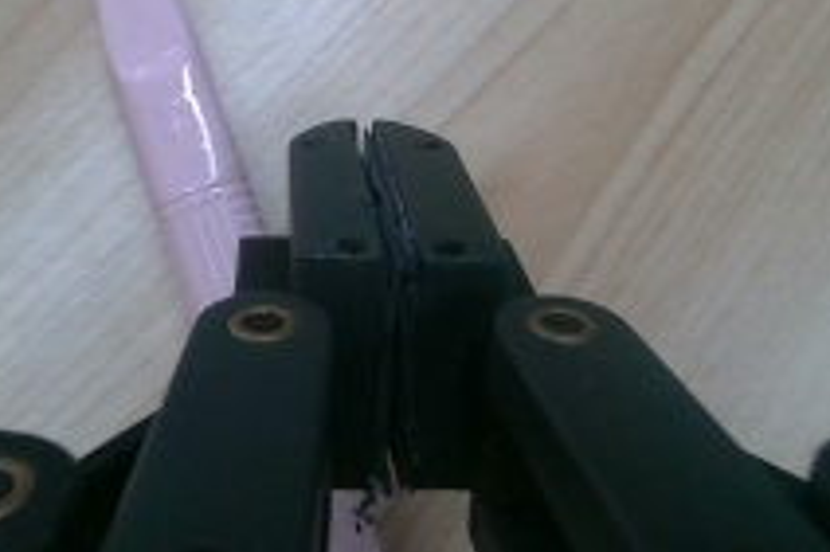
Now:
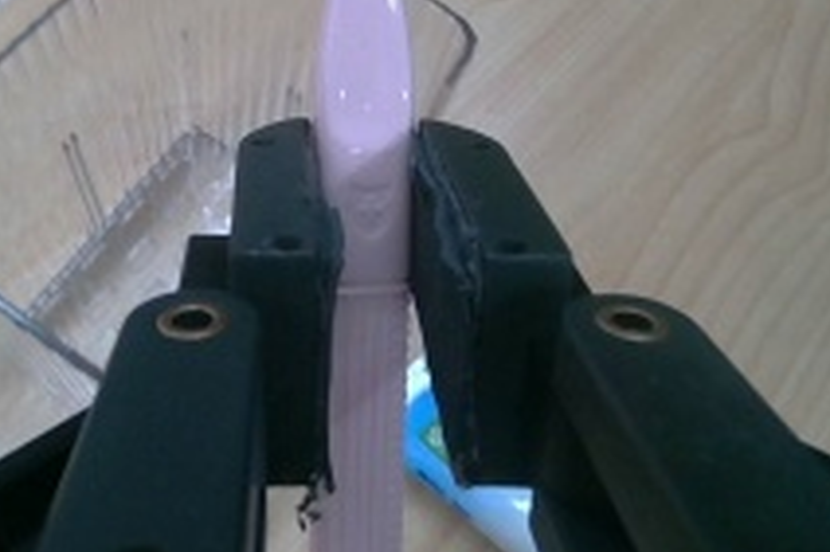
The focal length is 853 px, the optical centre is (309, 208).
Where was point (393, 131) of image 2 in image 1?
moved
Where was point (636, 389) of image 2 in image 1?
on the gripper
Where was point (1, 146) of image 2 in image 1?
out of view
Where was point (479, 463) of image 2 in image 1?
on the gripper
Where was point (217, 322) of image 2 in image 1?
on the gripper
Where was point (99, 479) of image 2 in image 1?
on the gripper
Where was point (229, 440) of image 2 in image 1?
on the gripper
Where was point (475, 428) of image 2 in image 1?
on the gripper
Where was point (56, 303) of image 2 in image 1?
out of view
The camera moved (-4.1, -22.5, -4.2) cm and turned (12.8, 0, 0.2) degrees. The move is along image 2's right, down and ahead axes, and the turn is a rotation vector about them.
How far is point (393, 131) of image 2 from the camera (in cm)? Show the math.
In image 1: it moved, so can't triangulate
Depth ≈ 9.8 cm
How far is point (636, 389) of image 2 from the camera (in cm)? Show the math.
In image 1: it moves with the camera, so can't triangulate
Depth ≈ 6.7 cm
